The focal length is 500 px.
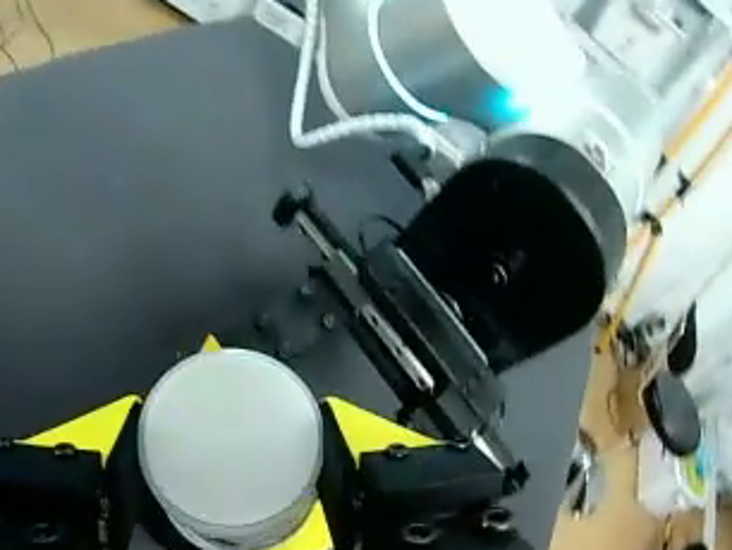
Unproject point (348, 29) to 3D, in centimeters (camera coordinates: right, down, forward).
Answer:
(-0.6, -17.1, 32.7)

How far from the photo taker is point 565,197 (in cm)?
13.9

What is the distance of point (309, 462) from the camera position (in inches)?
3.72

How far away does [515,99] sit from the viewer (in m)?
0.287

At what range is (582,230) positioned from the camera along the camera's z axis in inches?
5.50

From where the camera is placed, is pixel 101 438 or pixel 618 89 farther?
pixel 618 89

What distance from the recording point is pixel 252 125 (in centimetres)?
53.3

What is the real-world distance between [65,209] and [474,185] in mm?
325

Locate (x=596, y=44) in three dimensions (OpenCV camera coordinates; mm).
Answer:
(813, -714, 1427)

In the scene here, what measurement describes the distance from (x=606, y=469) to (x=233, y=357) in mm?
2100

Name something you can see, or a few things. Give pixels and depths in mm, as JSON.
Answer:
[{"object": "pale round cap", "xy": [226, 465], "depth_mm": 88}]

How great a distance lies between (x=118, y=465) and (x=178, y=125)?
454mm

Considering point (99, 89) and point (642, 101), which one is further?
point (99, 89)

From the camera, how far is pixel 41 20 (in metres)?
1.551

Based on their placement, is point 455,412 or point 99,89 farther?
point 99,89

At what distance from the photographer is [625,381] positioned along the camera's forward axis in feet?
6.747

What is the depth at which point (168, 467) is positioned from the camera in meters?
0.085

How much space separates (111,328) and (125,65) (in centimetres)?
34.2
